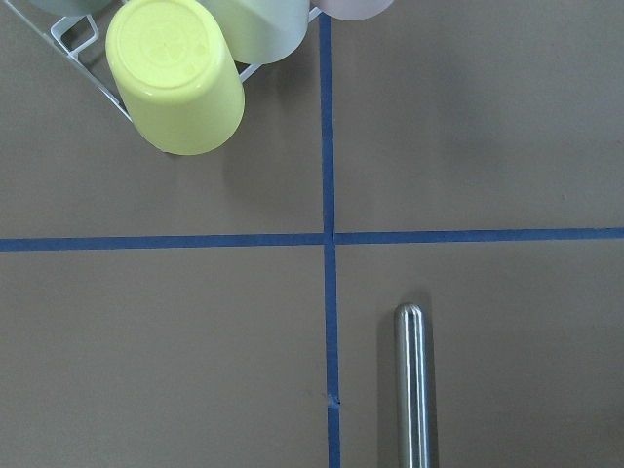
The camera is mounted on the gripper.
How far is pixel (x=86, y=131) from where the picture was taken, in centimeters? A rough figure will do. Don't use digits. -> thirty-seven centimetres
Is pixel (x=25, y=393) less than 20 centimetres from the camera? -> nope
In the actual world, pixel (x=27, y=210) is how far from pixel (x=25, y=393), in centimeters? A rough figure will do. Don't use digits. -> fifteen centimetres
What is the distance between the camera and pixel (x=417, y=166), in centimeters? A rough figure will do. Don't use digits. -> thirty-nine centimetres
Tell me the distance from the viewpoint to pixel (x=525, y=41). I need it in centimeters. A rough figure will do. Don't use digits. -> forty centimetres
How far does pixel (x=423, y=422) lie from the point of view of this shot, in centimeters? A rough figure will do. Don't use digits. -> thirty-seven centimetres
